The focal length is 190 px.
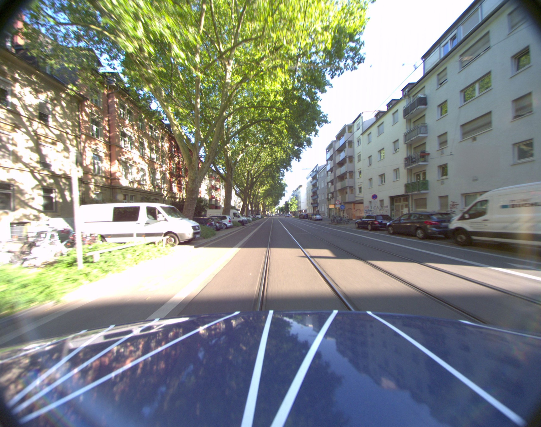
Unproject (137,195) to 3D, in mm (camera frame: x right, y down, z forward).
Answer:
(-16344, -2450, 23112)

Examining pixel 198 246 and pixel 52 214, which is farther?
pixel 52 214

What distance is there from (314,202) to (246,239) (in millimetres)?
55568

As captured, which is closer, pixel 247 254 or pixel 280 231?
pixel 247 254

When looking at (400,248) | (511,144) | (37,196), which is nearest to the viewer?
(400,248)

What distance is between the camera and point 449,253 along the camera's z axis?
7.64m

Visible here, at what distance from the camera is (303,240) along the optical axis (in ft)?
38.1

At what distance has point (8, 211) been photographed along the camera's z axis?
12.4 meters

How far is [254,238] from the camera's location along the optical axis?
13.4 metres

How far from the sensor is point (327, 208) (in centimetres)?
5371

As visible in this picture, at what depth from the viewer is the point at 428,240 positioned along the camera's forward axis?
11.1 metres

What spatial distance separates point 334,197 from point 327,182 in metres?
6.59

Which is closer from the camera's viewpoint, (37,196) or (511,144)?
(511,144)

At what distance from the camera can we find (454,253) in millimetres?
7574

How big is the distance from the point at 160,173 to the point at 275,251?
87.6 ft

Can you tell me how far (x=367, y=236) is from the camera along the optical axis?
13124 mm

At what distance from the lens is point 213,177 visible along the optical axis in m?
52.4

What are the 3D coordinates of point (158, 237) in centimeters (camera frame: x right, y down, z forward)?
(-553, 108, 930)

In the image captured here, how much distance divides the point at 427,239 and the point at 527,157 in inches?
293

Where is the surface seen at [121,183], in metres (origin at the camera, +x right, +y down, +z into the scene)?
(-16.42, -3.49, 20.80)

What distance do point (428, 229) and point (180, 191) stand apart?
116 ft

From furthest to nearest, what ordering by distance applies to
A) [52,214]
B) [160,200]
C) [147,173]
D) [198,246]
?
[160,200] > [147,173] > [52,214] > [198,246]

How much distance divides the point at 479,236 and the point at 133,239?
15331 millimetres
